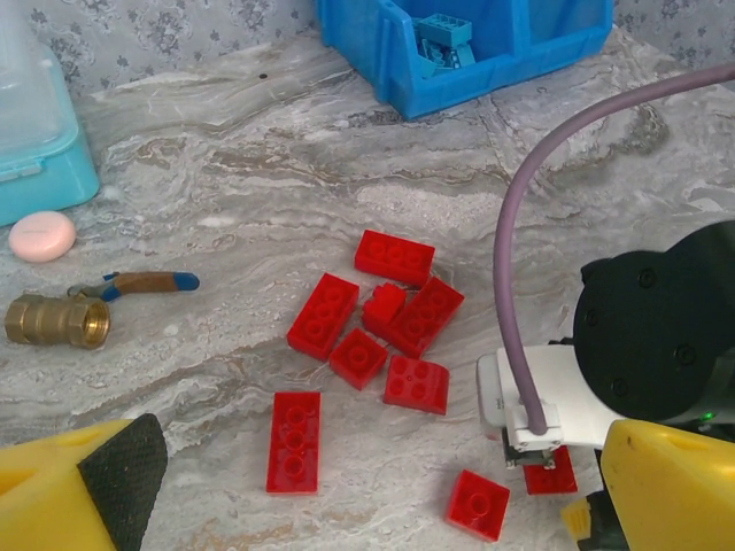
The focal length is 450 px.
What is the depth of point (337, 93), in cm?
54.1
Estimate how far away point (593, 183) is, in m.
0.482
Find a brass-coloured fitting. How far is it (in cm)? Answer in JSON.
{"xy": [37, 320], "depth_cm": 31.8}
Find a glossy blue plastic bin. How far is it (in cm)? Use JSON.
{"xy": [524, 39], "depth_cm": 50.4}
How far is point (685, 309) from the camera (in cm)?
13.2
